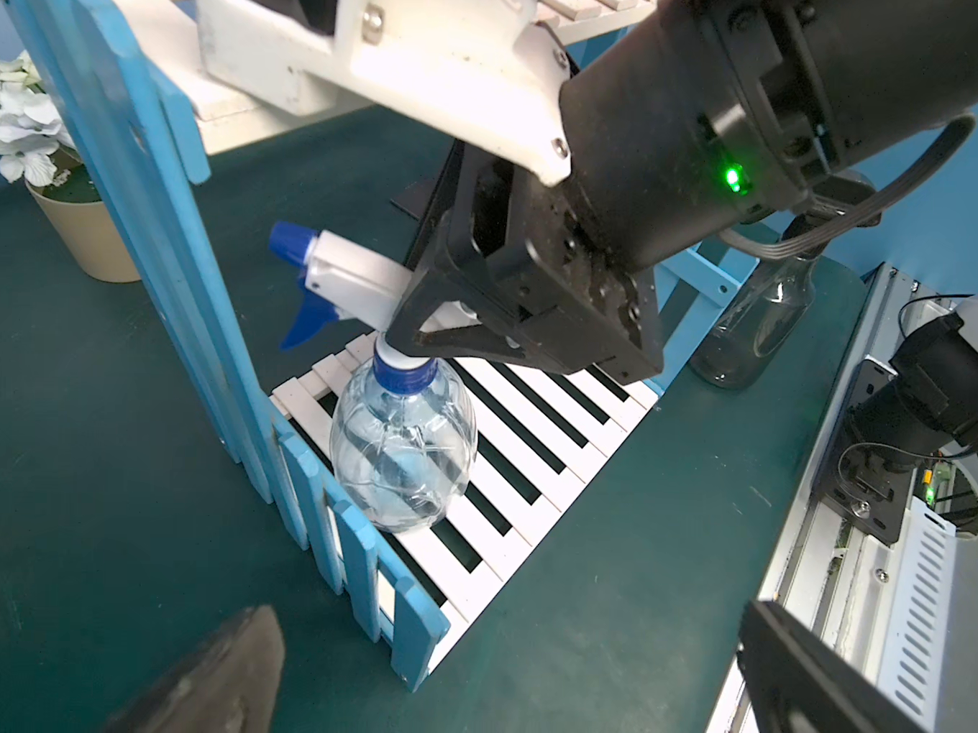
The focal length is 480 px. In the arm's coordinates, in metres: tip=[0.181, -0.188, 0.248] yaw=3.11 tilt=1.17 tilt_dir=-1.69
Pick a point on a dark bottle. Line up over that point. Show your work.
Dark bottle: pixel (756, 324)
Spot straight below the gripper: (433, 689)
Error right in the image ≈ 0.244 m
Error up in the image ≈ 0.233 m
Image right, in the arm's axes = (cos(yaw), sin(yaw)) = (cos(3.11), sin(3.11)) = (-1.000, 0.032)
Image up, in the arm's axes = (-sin(yaw), cos(yaw)) = (-0.032, -1.000)
Move = error right × image right + error up × image up = 0.244 × (-1.000, 0.032) + 0.233 × (-0.032, -1.000) = (-0.251, -0.225) m
New position = tip + move = (0.181, -0.188) + (-0.251, -0.225) = (-0.070, -0.413) m
Length of the move = √((-0.251)² + (-0.225)²) = 0.337 m
Lined up before the move (within 0.02 m)? 0.337 ≥ 0.02, so no
